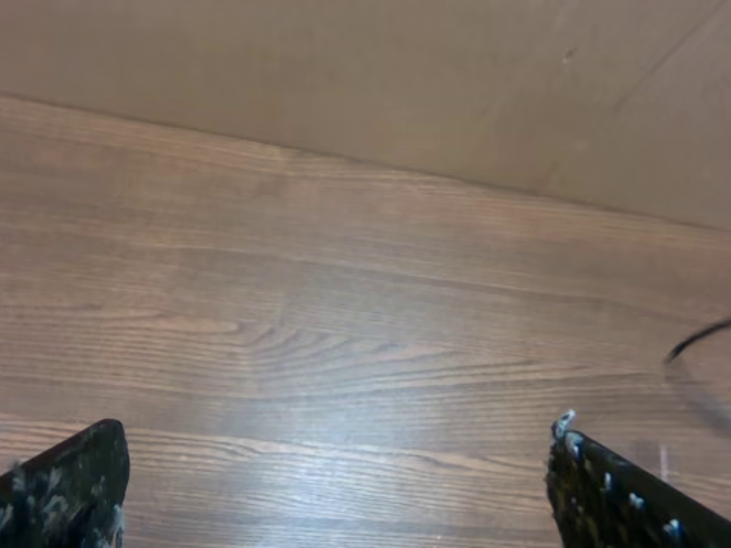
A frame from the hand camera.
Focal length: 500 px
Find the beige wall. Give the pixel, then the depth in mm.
(466,76), 558 mm
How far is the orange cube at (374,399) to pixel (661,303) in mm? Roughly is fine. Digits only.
not in frame
